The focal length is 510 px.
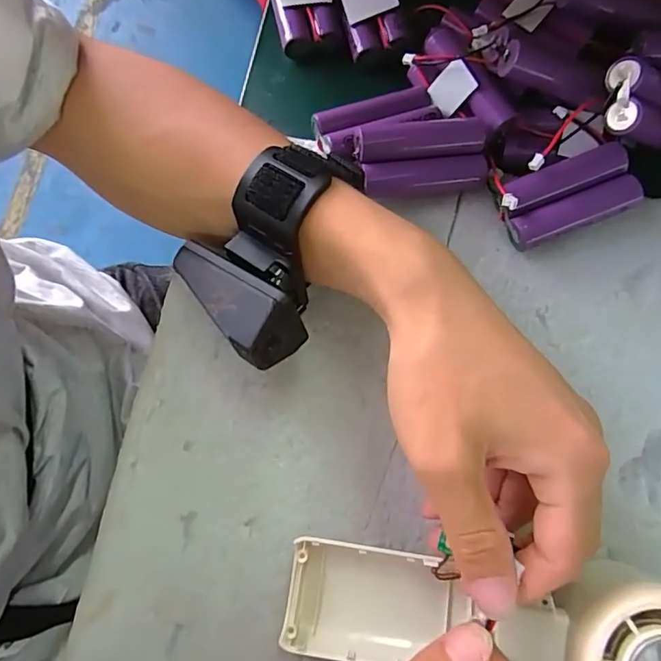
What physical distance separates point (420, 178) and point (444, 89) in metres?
0.055

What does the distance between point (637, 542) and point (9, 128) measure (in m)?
0.346

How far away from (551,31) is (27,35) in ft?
0.886

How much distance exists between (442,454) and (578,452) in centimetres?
4.4

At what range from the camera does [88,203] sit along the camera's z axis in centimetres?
113.3

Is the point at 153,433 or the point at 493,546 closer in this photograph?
the point at 493,546

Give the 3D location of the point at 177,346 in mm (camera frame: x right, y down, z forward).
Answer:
(-77, 8, 263)

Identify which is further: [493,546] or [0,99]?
[0,99]

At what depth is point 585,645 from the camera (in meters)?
0.186

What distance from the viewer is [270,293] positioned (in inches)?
8.33

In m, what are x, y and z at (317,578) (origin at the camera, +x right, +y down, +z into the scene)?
(-0.005, 0.107, 0.230)

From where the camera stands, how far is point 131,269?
0.491m

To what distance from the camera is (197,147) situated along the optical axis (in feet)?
0.752

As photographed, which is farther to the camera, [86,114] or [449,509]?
[86,114]

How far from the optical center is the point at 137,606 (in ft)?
0.778

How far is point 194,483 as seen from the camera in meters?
0.247

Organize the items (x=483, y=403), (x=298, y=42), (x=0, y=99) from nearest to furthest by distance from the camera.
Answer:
(x=483, y=403)
(x=0, y=99)
(x=298, y=42)

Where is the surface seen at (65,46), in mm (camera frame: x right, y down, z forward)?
(-123, -133, 235)

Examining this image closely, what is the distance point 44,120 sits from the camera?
0.791 ft

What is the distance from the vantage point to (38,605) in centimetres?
35.8

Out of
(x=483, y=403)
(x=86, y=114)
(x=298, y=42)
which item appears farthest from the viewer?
(x=298, y=42)

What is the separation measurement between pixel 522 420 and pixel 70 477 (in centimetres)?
30.5

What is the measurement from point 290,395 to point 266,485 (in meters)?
0.042
